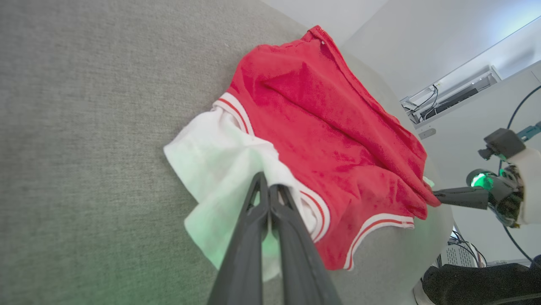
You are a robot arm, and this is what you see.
Estimate, in the real 3D scene, the distance from pixel (191,264) to pixel (257,231). No need to be exact. Write numbers in words.
eight centimetres
What is the true 3D distance from pixel (79,137) to pixel (478,70)? No need to be exact. Write numbers in words.
one hundred eighty-five centimetres
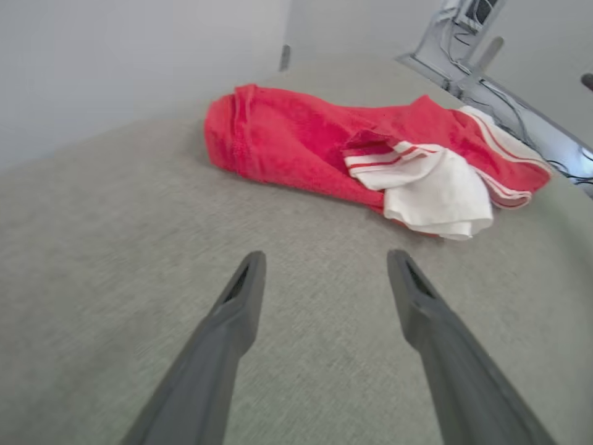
Estimate, in the real 3D scene, the distance from pixel (250,175) to pixel (206,180). No need to be exact. Write numbers in words.
three centimetres
What is the true 3D distance from pixel (151,58) to pixel (374,202)? No need to be exact. Write numbers in words.
thirty-three centimetres
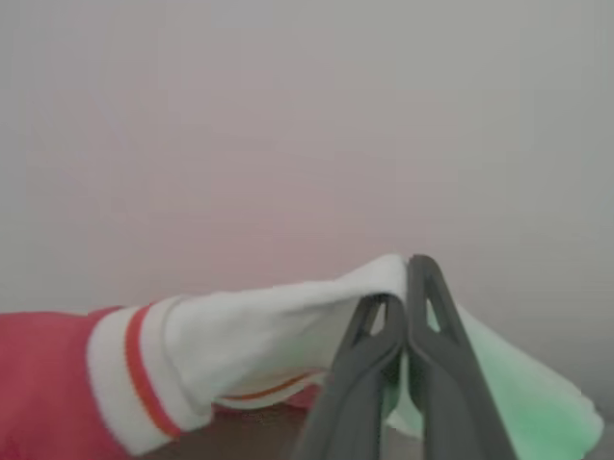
Estimate, in the real 3D scene, the distance from pixel (5,293) to pixel (374,56). No need to be exact. Write numbers in words.
forty-three centimetres
What is the true 3D distance from pixel (132,57) to pixel (121,255)? No need to be exact. Write numbers in words.
eighteen centimetres
